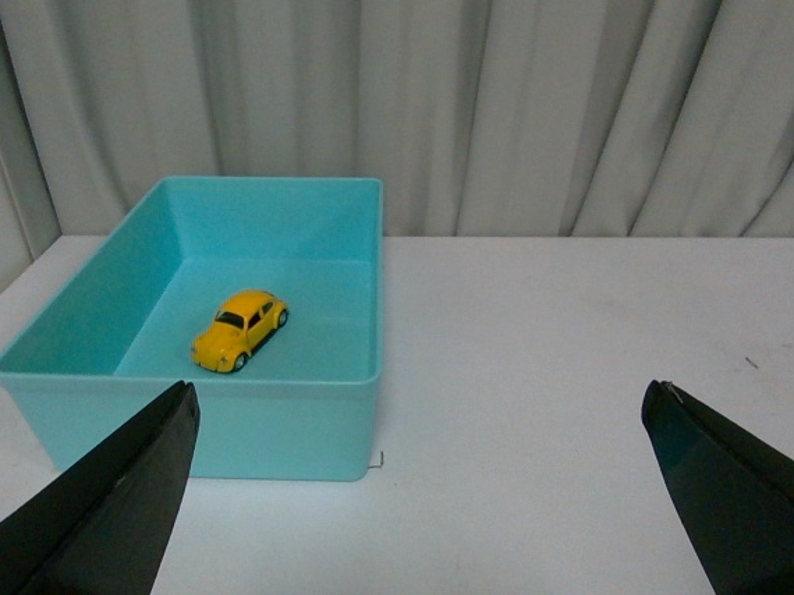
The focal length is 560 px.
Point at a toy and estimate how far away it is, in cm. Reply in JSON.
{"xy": [250, 317], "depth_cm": 46.5}
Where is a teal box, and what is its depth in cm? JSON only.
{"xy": [204, 238], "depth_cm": 61.5}
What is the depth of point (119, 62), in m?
0.530
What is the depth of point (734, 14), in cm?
52.1
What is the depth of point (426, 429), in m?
0.428
